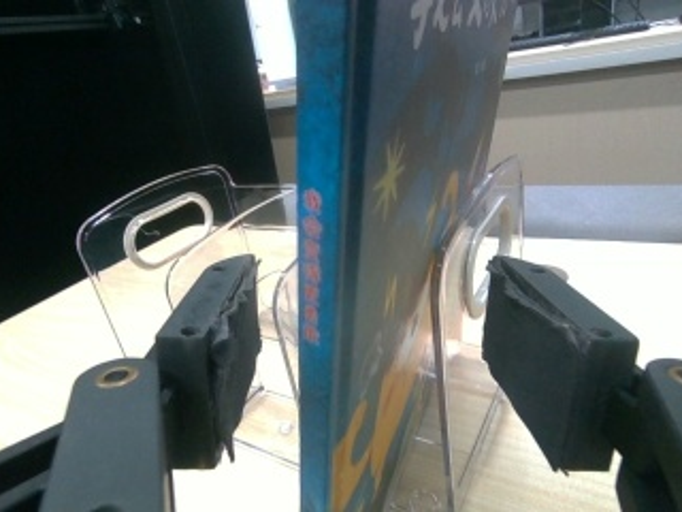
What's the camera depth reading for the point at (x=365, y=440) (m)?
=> 0.13
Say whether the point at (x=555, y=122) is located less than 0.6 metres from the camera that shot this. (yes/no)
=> No
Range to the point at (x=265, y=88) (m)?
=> 1.84
